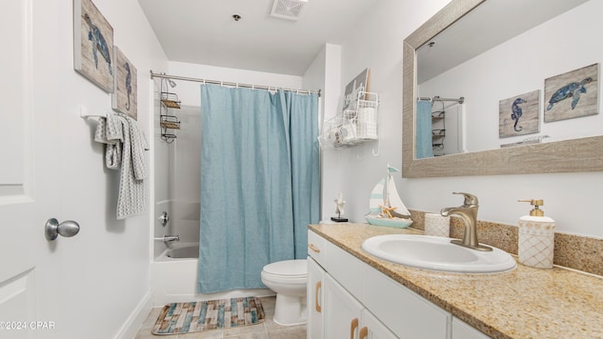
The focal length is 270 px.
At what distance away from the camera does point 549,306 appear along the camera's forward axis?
0.54 metres

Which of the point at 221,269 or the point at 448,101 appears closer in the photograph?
the point at 448,101

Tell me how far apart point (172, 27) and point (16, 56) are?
1.75 m

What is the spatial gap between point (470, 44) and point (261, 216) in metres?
1.88

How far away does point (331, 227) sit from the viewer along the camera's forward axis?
1463 mm

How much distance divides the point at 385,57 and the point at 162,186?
2.29 metres

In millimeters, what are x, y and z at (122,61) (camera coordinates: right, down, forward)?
(-1078, -652, 1621)

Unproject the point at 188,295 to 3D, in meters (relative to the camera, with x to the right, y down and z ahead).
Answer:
(-0.95, 1.06, 2.25)

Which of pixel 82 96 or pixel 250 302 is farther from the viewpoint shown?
pixel 250 302

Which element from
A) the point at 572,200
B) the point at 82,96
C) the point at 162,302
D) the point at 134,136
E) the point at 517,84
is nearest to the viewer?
the point at 572,200

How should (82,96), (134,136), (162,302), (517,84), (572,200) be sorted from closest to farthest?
(572,200), (517,84), (82,96), (134,136), (162,302)

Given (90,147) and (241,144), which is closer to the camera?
(90,147)

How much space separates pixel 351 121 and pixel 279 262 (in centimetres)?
123

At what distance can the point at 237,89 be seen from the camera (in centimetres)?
236

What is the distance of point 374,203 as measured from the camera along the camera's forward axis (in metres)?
1.57

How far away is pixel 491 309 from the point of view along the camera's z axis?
0.53m

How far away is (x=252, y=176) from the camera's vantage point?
2.35 metres

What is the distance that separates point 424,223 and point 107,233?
1666 millimetres

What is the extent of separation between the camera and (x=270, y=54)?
2690 mm

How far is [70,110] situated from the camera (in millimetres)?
1119

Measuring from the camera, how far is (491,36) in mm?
1036

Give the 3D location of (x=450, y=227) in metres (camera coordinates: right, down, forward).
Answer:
(0.66, 0.26, 1.19)

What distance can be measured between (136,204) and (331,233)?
1132 millimetres
